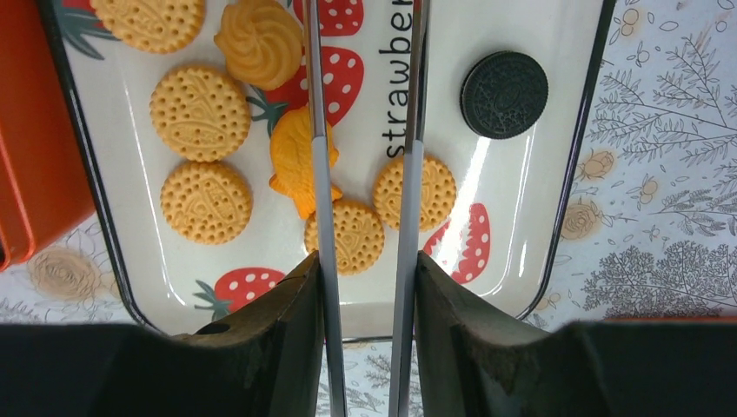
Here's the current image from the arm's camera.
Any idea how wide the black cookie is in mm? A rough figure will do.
approx. 47 millimeters
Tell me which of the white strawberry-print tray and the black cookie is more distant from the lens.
the white strawberry-print tray
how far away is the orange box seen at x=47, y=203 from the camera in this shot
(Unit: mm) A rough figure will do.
approx. 172 millimeters
